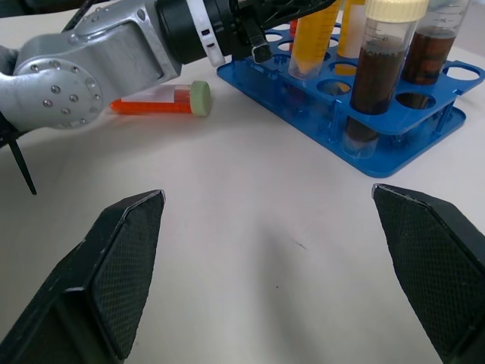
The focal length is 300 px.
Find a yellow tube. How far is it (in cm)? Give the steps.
Location: (315, 26)
Endpoints: (296, 32), (328, 42)
Size in pixels = sqrt((328 - 296)**2 + (42 - 32)**2) = 34 px
Physical size ~ 2.9 cm
Distance from the camera = focal length * physical size / size in pixels = 300 * 2.9 / 34 = 25.6 cm
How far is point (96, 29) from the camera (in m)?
0.20
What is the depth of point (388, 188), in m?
0.09
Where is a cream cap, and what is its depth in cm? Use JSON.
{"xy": [398, 13], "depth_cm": 18.1}
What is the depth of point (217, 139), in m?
0.28
